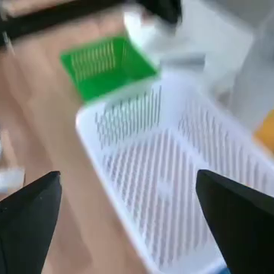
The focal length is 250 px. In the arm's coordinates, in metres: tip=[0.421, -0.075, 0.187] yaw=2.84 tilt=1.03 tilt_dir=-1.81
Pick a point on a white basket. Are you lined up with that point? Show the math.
White basket: at (181, 175)
Going straight down, the gripper lands at: (136, 244)
Offset right in the picture ≈ 0.062 m
Offset up in the picture ≈ 0.102 m
Picture right, in the arm's axes = (cos(yaw), sin(yaw)) = (cos(2.84), sin(2.84)) = (-0.955, 0.297)
Picture up, in the arm's axes = (-sin(yaw), cos(yaw)) = (-0.297, -0.955)
Move = offset right · picture right + offset up · picture up = 0.062 · (-0.955, 0.297) + 0.102 · (-0.297, -0.955) = (-0.090, -0.079) m
New position = tip + move = (0.421, -0.075) + (-0.090, -0.079) = (0.331, -0.154) m
Length of the move = √((-0.090)² + (-0.079)²) = 0.120 m
Lined up (within 0.02 m)? 0.120 ≥ 0.02, so no
